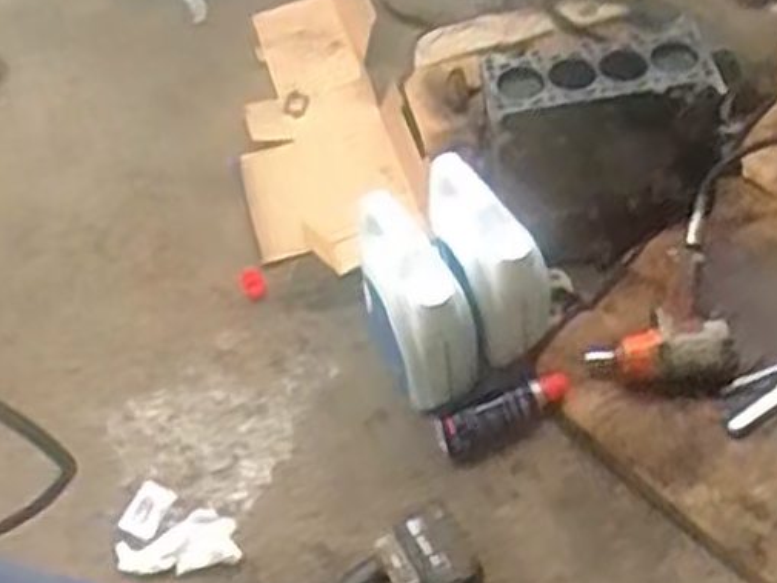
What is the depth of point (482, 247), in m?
1.452
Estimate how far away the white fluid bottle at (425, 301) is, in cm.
150.2
